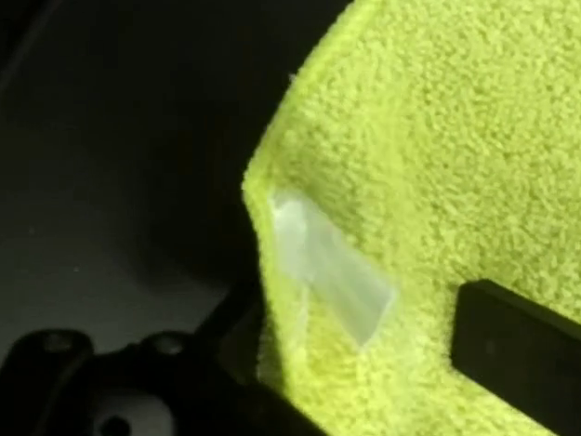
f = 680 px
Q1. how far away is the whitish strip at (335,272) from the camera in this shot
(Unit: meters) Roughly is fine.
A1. 0.15m

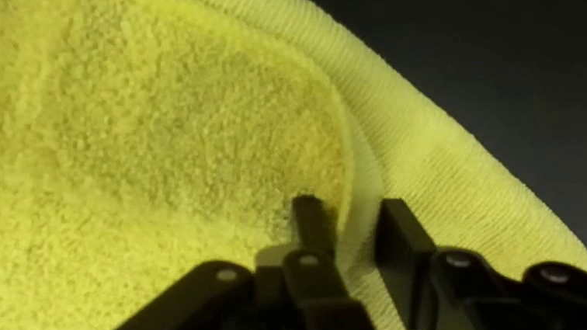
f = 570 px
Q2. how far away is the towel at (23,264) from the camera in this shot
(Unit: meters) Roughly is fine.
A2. 0.15m

